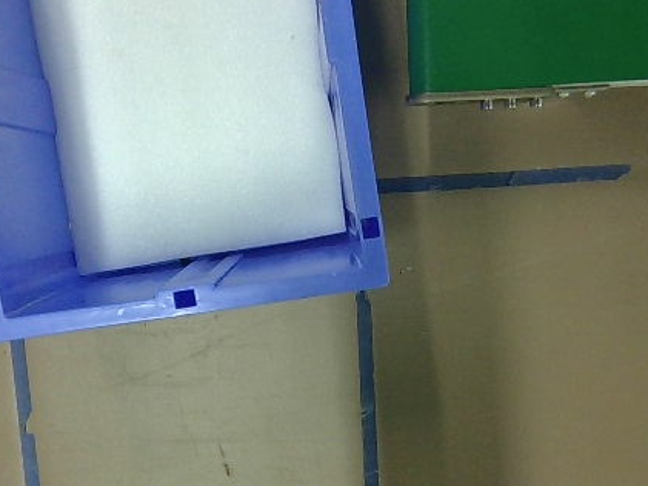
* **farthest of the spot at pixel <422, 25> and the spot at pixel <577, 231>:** spot at pixel <577, 231>
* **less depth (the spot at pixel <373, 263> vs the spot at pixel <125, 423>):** spot at pixel <373, 263>
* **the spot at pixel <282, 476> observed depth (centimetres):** 51
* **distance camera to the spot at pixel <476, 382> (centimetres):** 50
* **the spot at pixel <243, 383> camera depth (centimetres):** 50
